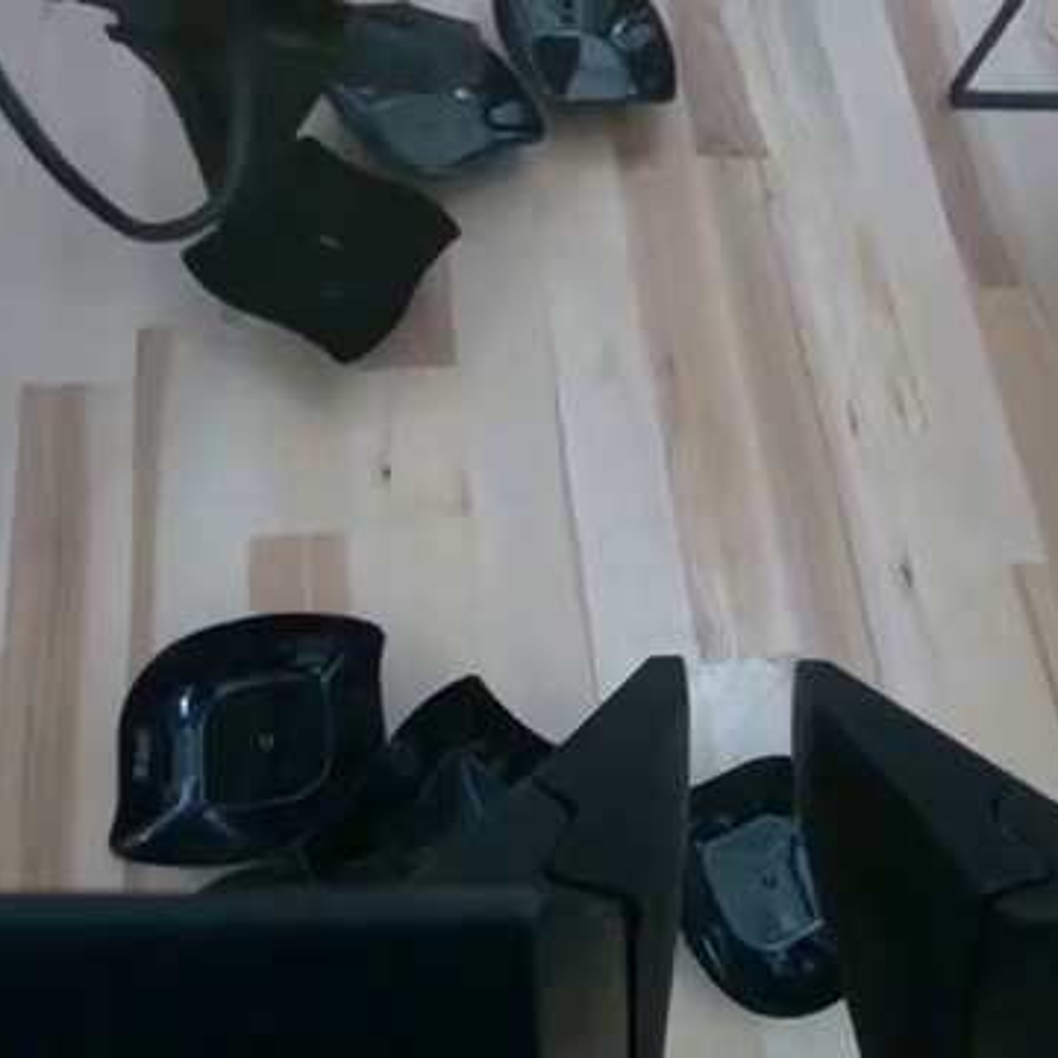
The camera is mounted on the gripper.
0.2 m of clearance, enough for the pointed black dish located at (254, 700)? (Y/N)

Y

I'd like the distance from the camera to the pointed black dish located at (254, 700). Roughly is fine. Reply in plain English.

Measured from the camera, the pointed black dish located at (254, 700) is 0.34 m away.

